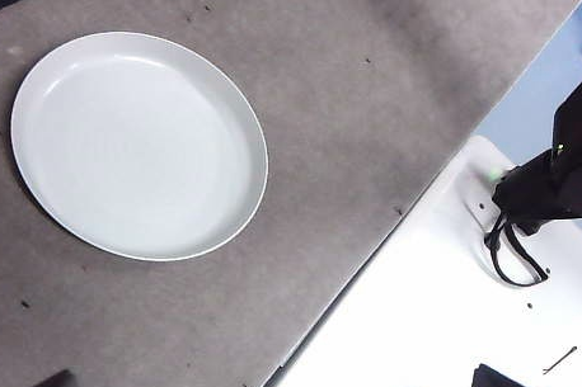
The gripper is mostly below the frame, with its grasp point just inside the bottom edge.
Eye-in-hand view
The left/right displacement of the plate near (141, 147) relative to the tool tip is 10.3 centimetres left.
Relative to the camera, the plate near (141, 147) sits at a depth of 43.6 centimetres.
